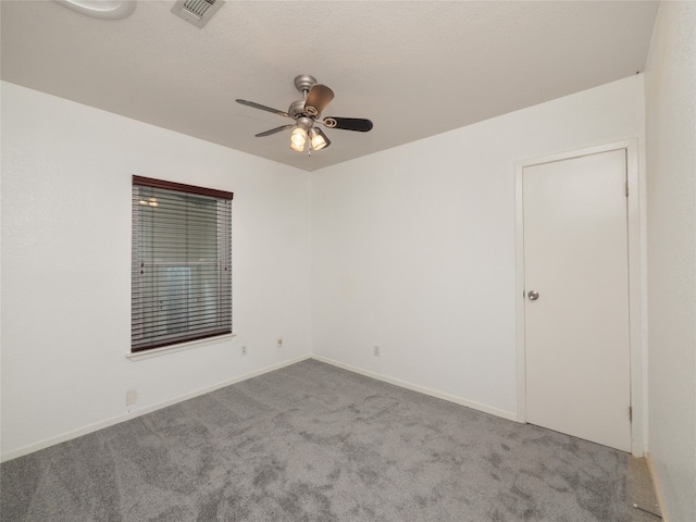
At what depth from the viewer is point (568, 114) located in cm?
236

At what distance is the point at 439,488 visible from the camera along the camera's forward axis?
181 centimetres

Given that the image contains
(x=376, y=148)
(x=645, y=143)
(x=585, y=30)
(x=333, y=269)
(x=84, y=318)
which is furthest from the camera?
(x=333, y=269)

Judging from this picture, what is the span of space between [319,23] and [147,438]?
315cm

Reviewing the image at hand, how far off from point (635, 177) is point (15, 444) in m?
4.81

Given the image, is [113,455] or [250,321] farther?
[250,321]

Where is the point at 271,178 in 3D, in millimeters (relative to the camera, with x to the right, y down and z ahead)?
(-1008, -1080, 3893)

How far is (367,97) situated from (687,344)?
232cm

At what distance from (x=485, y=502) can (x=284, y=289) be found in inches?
120

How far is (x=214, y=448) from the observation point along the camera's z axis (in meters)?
2.21

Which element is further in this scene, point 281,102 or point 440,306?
point 440,306

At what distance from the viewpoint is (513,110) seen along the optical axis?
2.59m

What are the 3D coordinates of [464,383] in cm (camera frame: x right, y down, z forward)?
(114, 119, 288)

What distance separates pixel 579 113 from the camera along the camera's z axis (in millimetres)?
2312

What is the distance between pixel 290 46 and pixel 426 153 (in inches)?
71.5

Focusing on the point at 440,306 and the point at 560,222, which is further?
the point at 440,306

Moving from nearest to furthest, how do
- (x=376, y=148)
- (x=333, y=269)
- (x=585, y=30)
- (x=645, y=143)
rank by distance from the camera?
(x=585, y=30)
(x=645, y=143)
(x=376, y=148)
(x=333, y=269)

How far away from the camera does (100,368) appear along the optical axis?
2.53 meters

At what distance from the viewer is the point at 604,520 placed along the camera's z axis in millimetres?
1575

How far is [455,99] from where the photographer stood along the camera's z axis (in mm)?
2396

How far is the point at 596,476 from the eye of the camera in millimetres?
1881

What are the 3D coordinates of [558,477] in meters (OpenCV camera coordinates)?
(1.33, 1.37, 1.87)

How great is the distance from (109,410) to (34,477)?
0.65 m
